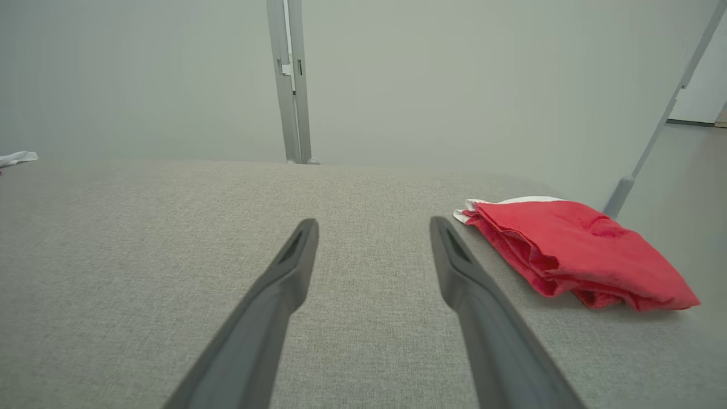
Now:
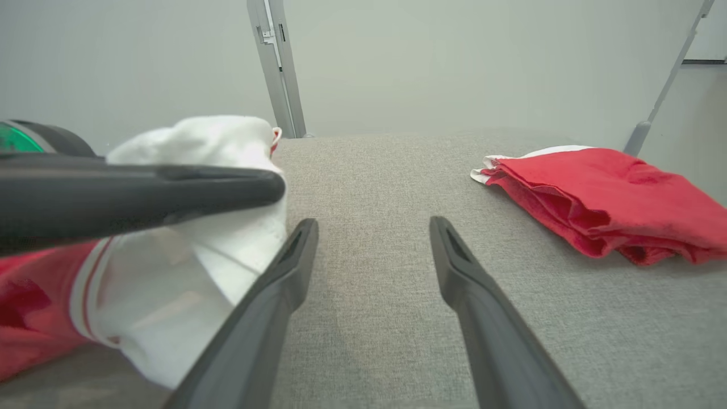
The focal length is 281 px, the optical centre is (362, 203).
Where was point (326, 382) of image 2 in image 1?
[306, 381]
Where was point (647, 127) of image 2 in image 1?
[631, 183]
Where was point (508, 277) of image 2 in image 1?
hidden
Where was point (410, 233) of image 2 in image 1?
[393, 260]
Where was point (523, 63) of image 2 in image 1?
[516, 115]
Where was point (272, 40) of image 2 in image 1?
[290, 71]
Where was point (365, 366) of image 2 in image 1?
[341, 371]
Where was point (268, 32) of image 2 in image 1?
[287, 65]
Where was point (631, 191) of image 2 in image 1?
[586, 242]
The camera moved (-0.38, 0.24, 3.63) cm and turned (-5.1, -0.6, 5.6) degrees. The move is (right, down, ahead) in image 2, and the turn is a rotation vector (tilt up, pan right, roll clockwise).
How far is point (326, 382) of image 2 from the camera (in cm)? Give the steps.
Same point in image 1: (306, 381)
Lens distortion: small
Corrected for the turn = (306, 381) rotated by (5.1, 0.6, -5.6) degrees = (327, 352)
Disparity in y = 352 - 382 = -30 px
Pixels from centre = 352 - 203 = 149 px
Depth = (focal length · move down - pixels from centre · move ahead) / disparity = (281 · 0.24 - 149 · 3.63) / (-30) = (67.44 - 540.87) / (-30) = -473.43 / (-30) = 15.8 cm
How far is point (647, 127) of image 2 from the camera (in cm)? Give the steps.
Same point in image 1: (631, 183)
Lens distortion: too large to triangulate
Estimated depth ≈ 73.7 cm
